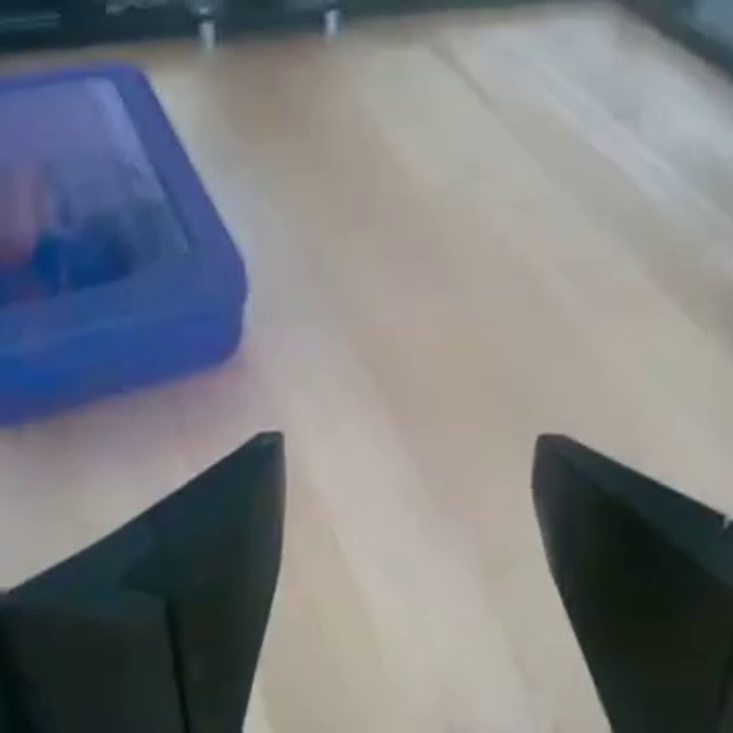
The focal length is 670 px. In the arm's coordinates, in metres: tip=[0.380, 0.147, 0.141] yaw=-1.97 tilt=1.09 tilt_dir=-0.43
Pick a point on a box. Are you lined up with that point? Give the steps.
Box: at (68, 235)
Where the gripper would land, going straight down: (347, 722)
Error right in the image ≈ -0.140 m
Error up in the image ≈ 0.199 m
Image right, in the arm's axes = (cos(yaw), sin(yaw)) = (cos(-1.97), sin(-1.97)) = (-0.389, -0.921)
Image up, in the arm's axes = (-sin(yaw), cos(yaw)) = (0.921, -0.389)
Move = error right * image right + error up * image up = -0.140 * (-0.389, -0.921) + 0.199 * (0.921, -0.389) = (0.238, 0.052) m
New position = tip + move = (0.380, 0.147) + (0.238, 0.052) = (0.618, 0.199) m
Length of the move = sqrt(0.238^2 + 0.052^2) = 0.244 m
Lined up (within 0.02 m)? 0.244 >= 0.02, so no
